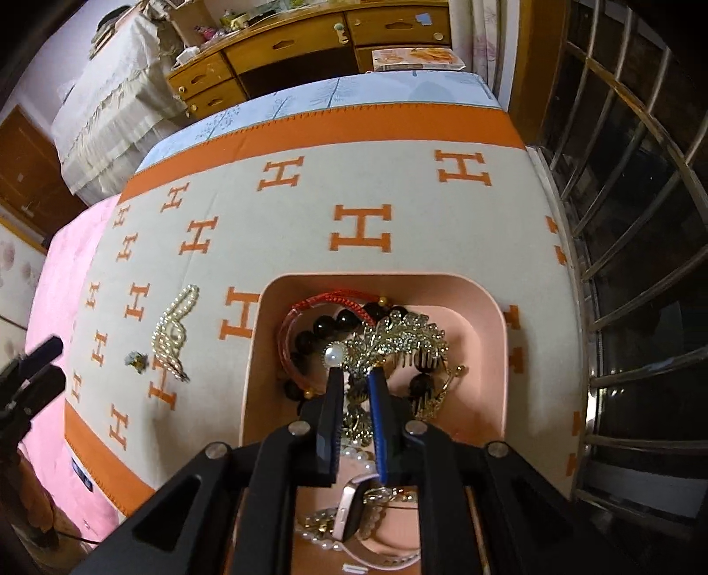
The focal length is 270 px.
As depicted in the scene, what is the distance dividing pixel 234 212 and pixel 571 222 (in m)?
0.715

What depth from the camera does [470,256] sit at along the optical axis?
174 millimetres

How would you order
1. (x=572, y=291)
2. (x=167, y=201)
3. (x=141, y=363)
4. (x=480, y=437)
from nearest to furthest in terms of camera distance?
(x=480, y=437) < (x=572, y=291) < (x=141, y=363) < (x=167, y=201)

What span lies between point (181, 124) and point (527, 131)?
149.2 cm

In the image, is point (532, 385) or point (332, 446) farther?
point (532, 385)

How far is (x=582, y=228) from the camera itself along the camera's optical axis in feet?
1.491

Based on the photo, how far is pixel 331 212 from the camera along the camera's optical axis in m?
0.210

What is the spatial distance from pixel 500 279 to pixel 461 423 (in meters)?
0.097

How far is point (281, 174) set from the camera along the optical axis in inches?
9.49

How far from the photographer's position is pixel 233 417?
17.1 cm

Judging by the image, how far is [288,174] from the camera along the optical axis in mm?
239

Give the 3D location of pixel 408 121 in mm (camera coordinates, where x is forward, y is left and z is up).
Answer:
(235, -57, 193)

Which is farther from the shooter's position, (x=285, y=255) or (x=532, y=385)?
(x=285, y=255)

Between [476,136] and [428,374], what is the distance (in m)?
0.230

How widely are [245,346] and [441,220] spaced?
6.79 inches

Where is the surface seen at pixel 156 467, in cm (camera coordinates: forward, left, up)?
(16.8, 18.7, -15.3)

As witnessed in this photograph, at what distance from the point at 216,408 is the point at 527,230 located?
0.891ft

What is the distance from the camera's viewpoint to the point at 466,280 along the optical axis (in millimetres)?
123

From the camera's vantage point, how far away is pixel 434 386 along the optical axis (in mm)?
142

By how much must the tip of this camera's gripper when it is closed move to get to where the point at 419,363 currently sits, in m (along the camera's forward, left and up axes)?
(0.013, -0.034, 0.005)

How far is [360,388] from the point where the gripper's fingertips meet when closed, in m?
0.005

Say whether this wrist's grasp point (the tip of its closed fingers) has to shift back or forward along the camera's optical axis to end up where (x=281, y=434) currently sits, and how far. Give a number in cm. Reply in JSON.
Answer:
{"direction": "back", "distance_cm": 5.6}

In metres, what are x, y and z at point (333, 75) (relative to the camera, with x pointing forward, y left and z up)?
(0.801, 0.088, 0.930)

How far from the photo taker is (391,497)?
0.395 ft

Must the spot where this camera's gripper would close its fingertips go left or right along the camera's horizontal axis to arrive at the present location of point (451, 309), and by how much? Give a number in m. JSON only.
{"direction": "right", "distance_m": 0.057}

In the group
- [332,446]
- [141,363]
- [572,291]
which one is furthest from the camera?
[141,363]

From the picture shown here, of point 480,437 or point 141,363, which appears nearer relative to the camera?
point 480,437
